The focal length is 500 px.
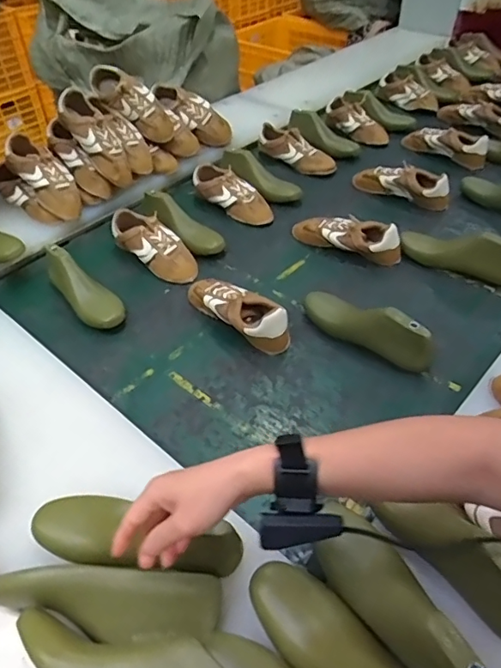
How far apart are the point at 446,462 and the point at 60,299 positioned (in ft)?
2.563

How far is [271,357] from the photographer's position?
2.800 feet

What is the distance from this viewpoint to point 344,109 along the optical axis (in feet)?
4.896

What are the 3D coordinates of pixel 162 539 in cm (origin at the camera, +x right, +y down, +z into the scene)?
(-7.4, 17.3, 42.4)

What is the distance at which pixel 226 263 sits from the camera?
1042mm

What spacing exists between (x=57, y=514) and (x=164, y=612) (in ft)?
0.580

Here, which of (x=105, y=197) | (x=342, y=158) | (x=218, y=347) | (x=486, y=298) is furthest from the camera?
(x=342, y=158)

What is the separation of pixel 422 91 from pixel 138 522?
1727 millimetres

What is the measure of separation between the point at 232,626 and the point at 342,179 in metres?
1.070

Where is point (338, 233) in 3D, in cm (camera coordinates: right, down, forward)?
(18.0, -20.6, 103.0)

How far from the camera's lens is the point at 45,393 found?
736 mm

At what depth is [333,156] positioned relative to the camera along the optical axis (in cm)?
135.3

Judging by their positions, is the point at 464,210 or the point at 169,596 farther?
the point at 464,210

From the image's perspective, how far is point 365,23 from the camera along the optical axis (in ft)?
7.476

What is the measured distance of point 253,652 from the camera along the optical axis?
1.579 ft

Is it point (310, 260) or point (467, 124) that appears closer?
point (310, 260)

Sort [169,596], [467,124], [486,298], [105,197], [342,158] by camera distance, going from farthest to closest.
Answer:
[467,124]
[342,158]
[105,197]
[486,298]
[169,596]

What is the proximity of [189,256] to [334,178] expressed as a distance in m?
0.502

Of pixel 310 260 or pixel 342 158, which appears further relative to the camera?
pixel 342 158

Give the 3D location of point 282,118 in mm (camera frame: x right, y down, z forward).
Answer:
(91, -609, 1422)

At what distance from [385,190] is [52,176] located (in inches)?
29.96

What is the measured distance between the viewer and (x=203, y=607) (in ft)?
1.645

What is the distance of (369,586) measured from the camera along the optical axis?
501mm
